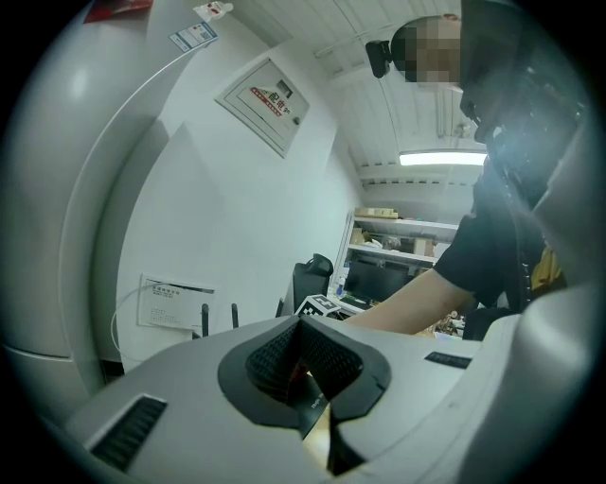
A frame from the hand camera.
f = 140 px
Question: What's the distance to the spot at (173, 197) from the camera position?
Answer: About 0.41 m

Question: I'd like the distance from the camera to the spot at (275, 215).
Answer: About 0.79 m

Question: Tell me whether the spot at (380, 238) is closer to the camera than the spot at (277, 139).
Answer: No

Question: Calculate the distance from the spot at (380, 238) to the spot at (388, 218).
Answer: About 0.60 m

